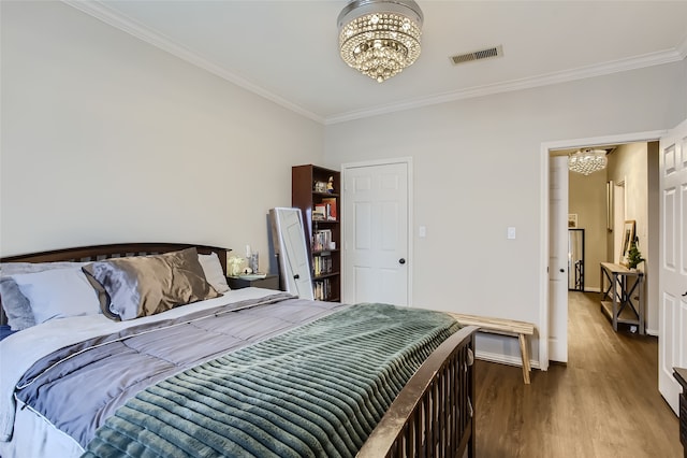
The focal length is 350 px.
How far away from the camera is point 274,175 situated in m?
3.80

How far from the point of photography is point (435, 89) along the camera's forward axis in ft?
11.7

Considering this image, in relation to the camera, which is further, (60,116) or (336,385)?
(60,116)

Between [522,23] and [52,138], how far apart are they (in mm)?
3117

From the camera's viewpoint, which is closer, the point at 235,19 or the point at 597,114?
the point at 235,19

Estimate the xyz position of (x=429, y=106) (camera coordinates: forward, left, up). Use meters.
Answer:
(3.82, -0.95, 1.33)

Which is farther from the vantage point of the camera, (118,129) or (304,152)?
(304,152)

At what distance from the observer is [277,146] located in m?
3.84

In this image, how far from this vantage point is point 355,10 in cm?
187

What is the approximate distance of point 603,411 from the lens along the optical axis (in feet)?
8.22

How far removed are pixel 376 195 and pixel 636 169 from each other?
3.68 m

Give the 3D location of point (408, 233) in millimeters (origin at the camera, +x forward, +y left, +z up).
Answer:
(3955, -736, -55)

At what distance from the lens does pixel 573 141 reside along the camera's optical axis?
10.3ft

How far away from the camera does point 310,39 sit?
2619 millimetres

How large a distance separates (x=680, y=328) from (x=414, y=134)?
9.05ft

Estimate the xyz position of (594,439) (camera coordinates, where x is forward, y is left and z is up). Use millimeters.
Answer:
(2180, -1565, -1311)

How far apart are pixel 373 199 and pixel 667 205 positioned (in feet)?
8.59

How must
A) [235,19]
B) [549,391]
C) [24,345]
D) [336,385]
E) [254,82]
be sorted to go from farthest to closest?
[254,82], [549,391], [235,19], [24,345], [336,385]

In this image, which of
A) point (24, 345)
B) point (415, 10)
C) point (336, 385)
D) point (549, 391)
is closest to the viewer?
point (336, 385)

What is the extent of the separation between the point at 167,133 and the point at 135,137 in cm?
26

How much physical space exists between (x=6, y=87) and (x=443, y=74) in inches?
123

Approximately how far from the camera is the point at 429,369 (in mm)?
1274

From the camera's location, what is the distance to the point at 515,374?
319 centimetres
